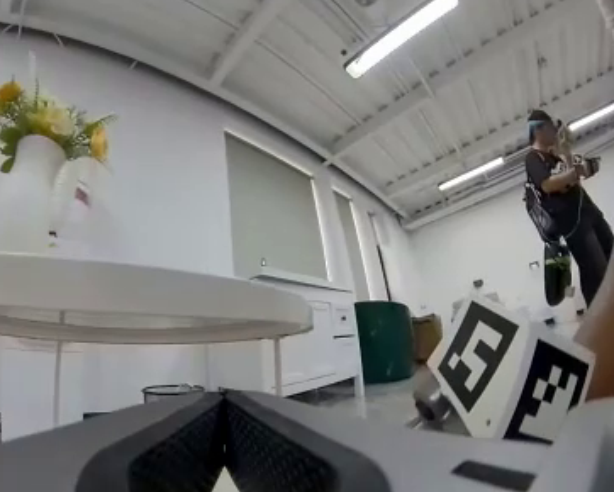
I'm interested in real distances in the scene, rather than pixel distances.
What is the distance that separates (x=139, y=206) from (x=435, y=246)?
543.1cm

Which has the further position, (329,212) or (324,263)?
(329,212)

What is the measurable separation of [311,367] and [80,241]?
1.37m

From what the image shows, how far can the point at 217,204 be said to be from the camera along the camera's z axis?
74.76 inches

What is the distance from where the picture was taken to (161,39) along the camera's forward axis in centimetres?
169.9

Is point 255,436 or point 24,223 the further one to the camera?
point 24,223

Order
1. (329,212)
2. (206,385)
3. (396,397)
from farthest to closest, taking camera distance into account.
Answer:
(329,212), (396,397), (206,385)

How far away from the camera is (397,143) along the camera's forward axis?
3838 millimetres

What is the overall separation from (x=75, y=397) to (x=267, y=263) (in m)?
1.75

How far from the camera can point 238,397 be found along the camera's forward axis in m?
0.10

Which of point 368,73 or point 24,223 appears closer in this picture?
point 24,223

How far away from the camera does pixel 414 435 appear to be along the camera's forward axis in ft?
0.21

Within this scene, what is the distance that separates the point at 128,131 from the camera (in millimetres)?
1452

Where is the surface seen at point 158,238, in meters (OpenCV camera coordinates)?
(-0.896, -0.057, 1.386)

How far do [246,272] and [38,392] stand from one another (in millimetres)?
1598

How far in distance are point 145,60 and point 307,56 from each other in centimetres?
154.6

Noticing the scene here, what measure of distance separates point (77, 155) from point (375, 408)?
173.2 cm

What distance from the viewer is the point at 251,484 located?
0.234 feet

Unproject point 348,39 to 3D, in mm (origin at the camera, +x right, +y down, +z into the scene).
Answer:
(526, -1985, 2244)

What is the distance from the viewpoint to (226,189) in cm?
203.6

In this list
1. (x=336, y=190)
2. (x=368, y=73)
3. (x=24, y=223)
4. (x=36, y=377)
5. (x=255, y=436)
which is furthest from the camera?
(x=336, y=190)

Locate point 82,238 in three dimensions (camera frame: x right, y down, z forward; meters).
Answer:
(-1.005, -0.051, 0.869)

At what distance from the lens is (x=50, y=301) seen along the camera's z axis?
73mm
